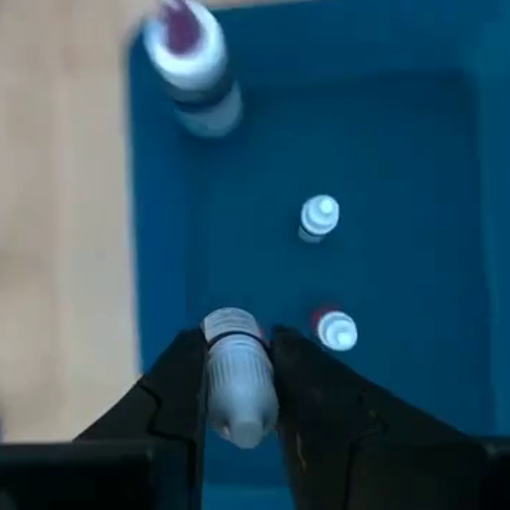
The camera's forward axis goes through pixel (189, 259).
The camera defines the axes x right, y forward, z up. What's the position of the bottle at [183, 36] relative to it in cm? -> (-0.2, 16.9, 8.3)
